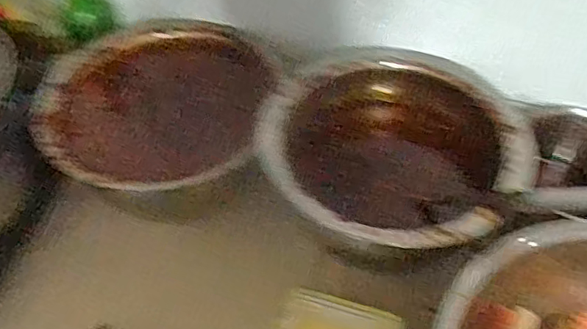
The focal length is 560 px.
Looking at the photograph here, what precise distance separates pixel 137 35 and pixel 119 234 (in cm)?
26.7

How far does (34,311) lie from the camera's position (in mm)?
666

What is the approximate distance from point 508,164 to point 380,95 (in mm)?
184

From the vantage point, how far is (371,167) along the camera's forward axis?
2.334ft

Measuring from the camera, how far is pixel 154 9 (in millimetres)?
742

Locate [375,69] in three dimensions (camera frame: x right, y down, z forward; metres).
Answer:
(0.103, -0.119, 0.703)

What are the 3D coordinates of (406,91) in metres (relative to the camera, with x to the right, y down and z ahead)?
(0.141, -0.091, 0.700)

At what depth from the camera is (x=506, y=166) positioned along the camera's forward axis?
1.961 ft

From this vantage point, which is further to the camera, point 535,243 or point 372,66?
point 372,66

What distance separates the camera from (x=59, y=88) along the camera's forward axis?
0.673 meters

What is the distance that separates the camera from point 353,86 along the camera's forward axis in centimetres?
70.8

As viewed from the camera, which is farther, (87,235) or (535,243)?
(87,235)

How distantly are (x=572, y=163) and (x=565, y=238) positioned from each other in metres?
0.196

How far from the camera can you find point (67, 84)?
0.707 m

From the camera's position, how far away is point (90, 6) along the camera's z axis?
728 mm

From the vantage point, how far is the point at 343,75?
706 millimetres

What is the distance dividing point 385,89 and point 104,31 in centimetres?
37.9

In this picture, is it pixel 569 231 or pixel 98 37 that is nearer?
pixel 569 231

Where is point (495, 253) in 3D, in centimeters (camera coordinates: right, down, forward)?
(19.9, 8.8, 55.2)

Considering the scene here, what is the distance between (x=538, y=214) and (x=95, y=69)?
1.831 feet

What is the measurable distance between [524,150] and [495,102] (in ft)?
0.266
